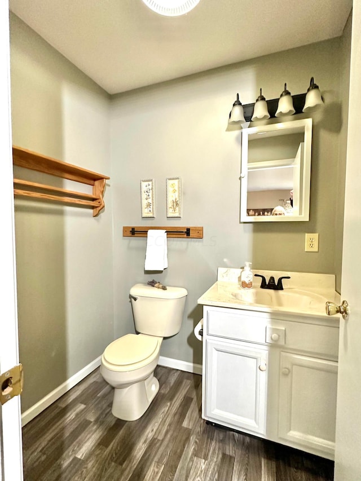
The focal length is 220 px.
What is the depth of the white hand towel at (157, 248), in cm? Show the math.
Edges: (156, 229), (156, 271)
Physical span ≈ 35.2 cm
Apparent span = 271 - 229 = 42 px
Depth = focal length · physical span / apparent span = 220 · 35.2 / 42 = 184.4 cm
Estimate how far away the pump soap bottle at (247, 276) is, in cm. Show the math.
Edges: (247, 261), (246, 288)
Physical span ≈ 18.5 cm
Apparent span = √((247 - 246)² + (288 - 261)²) = 27 px
Depth = focal length · physical span / apparent span = 220 · 18.5 / 27 = 150.7 cm
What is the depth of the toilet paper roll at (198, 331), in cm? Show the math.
Edges: (202, 318), (201, 341)
Physical span ≈ 14.6 cm
Apparent span = √((202 - 201)² + (341 - 318)²) = 23 px
Depth = focal length · physical span / apparent span = 220 · 14.6 / 23 = 139.7 cm
